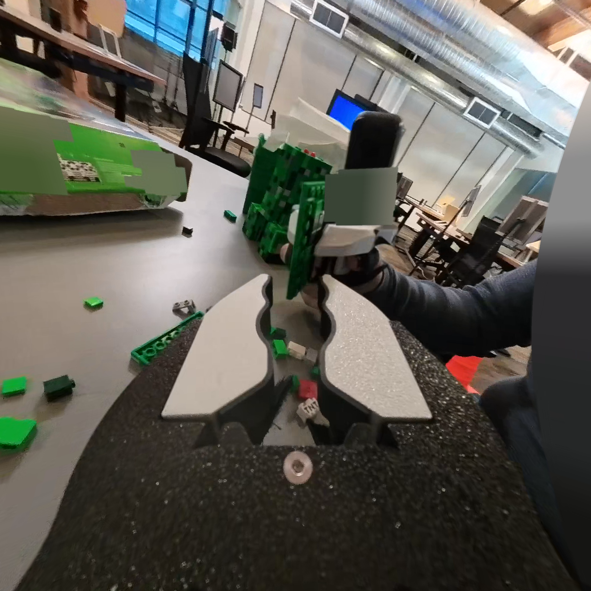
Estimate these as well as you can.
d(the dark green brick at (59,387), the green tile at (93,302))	0.073 m
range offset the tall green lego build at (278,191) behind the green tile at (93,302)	0.151 m
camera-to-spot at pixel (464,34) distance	3.400 m
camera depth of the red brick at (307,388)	0.203 m
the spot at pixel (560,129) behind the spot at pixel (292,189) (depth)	3.659 m
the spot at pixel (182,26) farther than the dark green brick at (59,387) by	3.961 m
